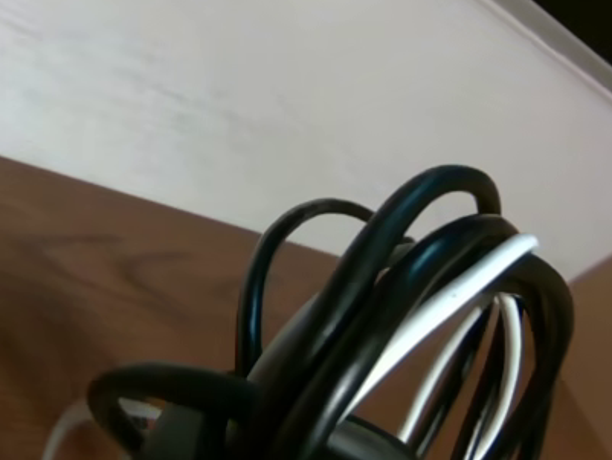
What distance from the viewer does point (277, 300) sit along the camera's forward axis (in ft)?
1.922

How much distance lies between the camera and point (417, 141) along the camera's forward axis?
0.591 m

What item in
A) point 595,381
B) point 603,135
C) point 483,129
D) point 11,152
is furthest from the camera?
point 595,381

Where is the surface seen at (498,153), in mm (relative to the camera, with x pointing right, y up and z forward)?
(234, 95, 645)

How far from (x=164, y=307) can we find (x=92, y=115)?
7.84 inches

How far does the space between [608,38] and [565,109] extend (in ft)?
0.344

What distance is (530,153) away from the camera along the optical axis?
0.661 metres

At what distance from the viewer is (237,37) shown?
0.433 metres

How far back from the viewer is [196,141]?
507 millimetres

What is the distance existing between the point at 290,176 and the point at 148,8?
9.88 inches

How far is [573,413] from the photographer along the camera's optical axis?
87.1 cm

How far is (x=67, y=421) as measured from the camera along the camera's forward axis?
1.159ft

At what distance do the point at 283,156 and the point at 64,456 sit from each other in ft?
1.174

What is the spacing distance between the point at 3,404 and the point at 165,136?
283mm

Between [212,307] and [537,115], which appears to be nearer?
[212,307]

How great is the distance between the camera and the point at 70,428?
352mm

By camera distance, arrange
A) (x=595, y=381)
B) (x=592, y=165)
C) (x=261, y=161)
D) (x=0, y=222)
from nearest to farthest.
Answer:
(x=0, y=222)
(x=261, y=161)
(x=592, y=165)
(x=595, y=381)

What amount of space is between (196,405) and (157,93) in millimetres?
428

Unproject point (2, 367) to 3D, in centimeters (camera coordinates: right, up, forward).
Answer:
(-22.6, -10.3, 34.5)

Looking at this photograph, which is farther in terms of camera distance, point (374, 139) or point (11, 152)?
point (374, 139)

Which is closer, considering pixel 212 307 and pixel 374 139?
pixel 212 307

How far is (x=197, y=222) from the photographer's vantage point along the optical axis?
58.5 centimetres

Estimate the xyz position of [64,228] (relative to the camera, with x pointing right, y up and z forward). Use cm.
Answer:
(-23.5, 0.1, 45.7)
